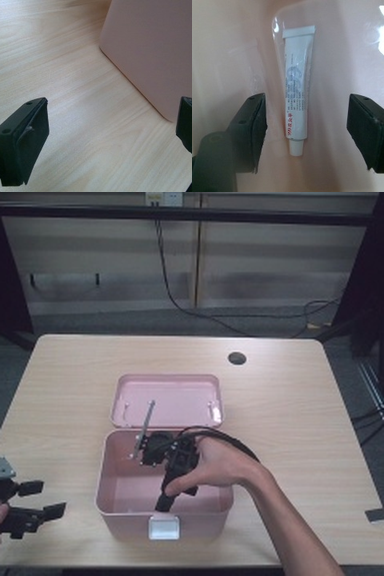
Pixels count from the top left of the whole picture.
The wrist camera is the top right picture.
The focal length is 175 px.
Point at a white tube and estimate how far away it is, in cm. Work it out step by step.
Pixel: (297, 99)
Opposite edges: (298, 27), (298, 155)
Size in pixels = 155 - 27 = 128 px
Real size ≈ 12.9 cm
Distance = focal length * real size / size in pixels = 175 * 12.9 / 128 = 17.6 cm
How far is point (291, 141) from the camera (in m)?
0.17
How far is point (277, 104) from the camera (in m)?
0.18
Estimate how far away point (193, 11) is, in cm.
8.6
